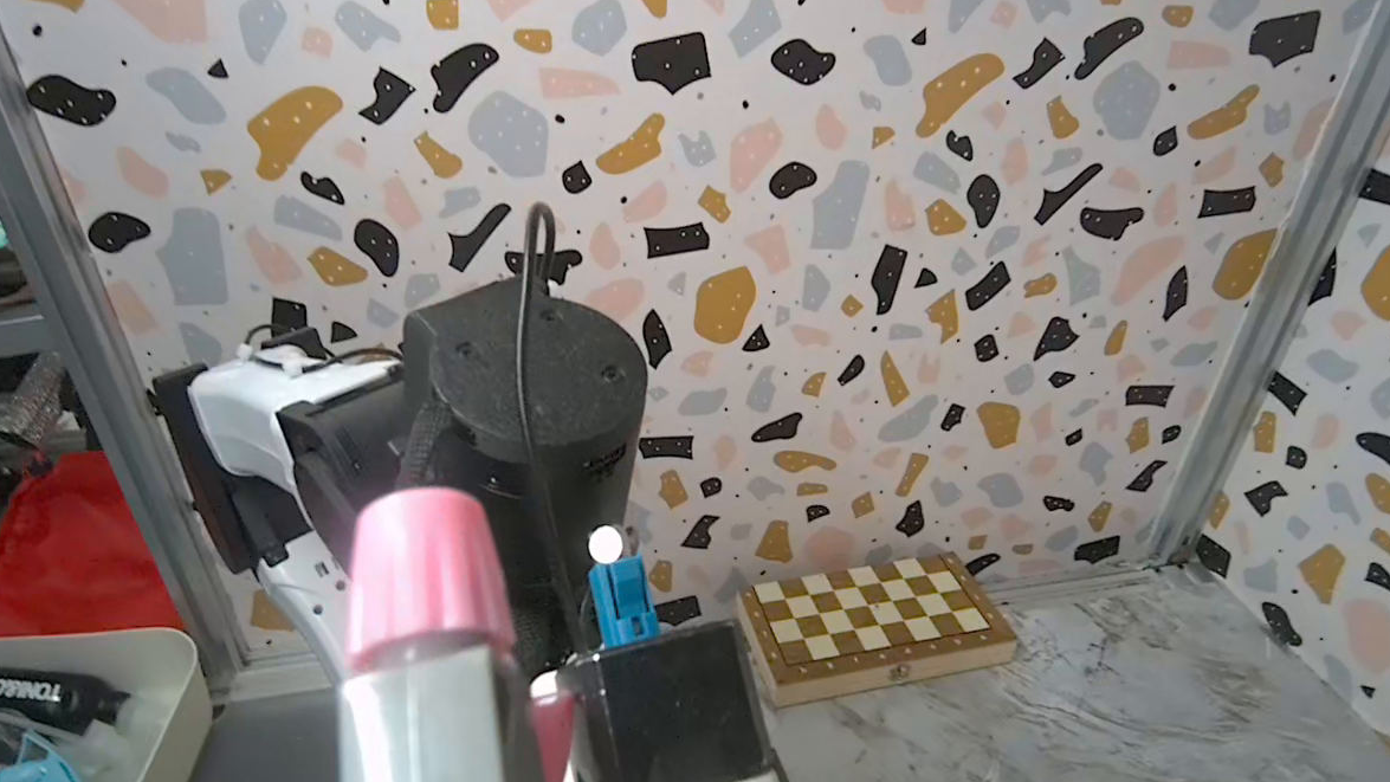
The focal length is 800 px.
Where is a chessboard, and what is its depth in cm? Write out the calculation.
Position in the image: (900, 621)
Edges: (867, 564), (890, 682)
Size in the image = sqrt((890 - 867)**2 + (682 - 564)**2) = 120 px
True size ~ 12.3 cm
Depth = focal length * true size / size in the image = 800 * 12.3 / 120 = 82.0 cm
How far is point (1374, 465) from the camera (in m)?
0.702
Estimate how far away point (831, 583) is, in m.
0.804
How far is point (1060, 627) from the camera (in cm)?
80.1
